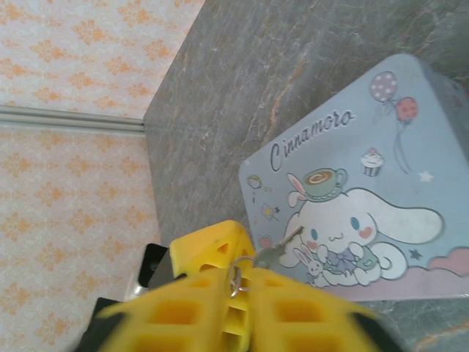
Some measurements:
<question>What lateral correction lines the TCP up with the tiny thin silvery metal key located at column 282, row 246?</question>
<answer>3.6 centimetres right</answer>
<question>Before grasping the pale-blue rectangular tin located at column 410, row 110, what lateral and vertical alignment move is needed?</question>
<answer>9.2 centimetres right; 3.7 centimetres up</answer>
<question>How far ahead of the fingertips is the tiny thin silvery metal key located at column 282, row 246, measured along the gripper's pointing direction?</question>
<answer>roughly 11.4 centimetres</answer>
